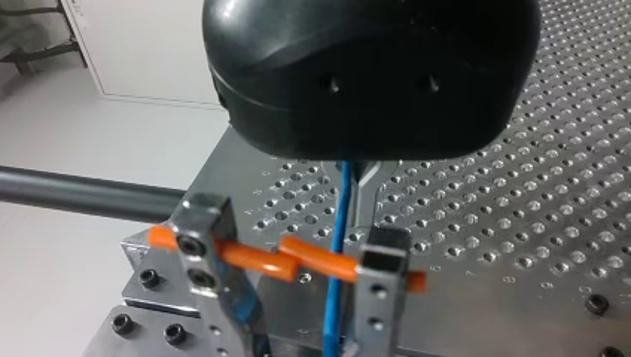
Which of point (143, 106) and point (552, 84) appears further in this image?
point (143, 106)

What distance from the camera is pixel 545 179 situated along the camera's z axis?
1.050 ft

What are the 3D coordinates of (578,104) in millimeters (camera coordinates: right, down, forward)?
(220, -71, 387)

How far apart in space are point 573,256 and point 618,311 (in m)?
0.040

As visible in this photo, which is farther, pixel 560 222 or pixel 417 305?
pixel 560 222

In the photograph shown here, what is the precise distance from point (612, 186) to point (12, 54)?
2.096 metres

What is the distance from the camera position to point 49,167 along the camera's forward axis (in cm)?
143.7

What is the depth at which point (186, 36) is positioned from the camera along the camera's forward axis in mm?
1479

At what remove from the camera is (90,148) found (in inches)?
59.22

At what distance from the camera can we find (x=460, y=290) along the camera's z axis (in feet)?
0.825

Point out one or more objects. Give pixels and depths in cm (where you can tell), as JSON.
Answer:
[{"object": "dark rod", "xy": [82, 195], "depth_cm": 36.4}, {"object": "blue cable", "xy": [338, 246]}]

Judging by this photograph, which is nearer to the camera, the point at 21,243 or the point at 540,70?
the point at 540,70

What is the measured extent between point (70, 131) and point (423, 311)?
1.639 metres

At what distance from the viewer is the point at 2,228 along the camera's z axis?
49.90 inches

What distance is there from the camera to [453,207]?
11.94 inches

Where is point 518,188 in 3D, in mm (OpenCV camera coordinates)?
(137, 0, 312)

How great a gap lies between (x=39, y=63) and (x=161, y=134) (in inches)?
32.07

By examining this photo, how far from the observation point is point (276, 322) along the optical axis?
0.235 metres
